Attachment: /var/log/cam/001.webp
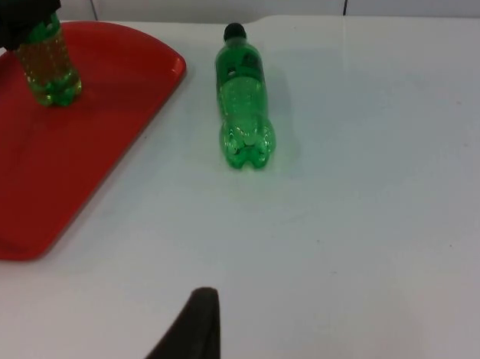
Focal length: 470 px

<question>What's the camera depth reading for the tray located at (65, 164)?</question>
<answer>52.9 cm</answer>
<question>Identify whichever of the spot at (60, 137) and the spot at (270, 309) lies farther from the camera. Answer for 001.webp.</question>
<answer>the spot at (60, 137)</answer>
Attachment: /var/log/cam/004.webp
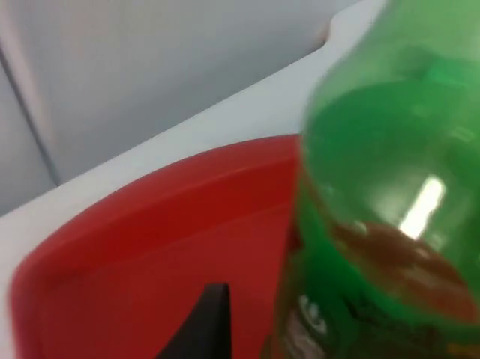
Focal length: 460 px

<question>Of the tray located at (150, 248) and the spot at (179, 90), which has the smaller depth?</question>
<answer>the tray located at (150, 248)</answer>
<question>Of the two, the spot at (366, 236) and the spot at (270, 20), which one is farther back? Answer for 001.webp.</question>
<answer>the spot at (270, 20)</answer>
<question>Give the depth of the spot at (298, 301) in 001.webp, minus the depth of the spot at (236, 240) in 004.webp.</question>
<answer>14.8 cm</answer>
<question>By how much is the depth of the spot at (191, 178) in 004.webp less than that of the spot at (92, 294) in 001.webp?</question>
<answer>16.7 cm</answer>
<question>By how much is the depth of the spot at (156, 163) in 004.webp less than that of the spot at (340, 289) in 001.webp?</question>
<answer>11.4 cm</answer>
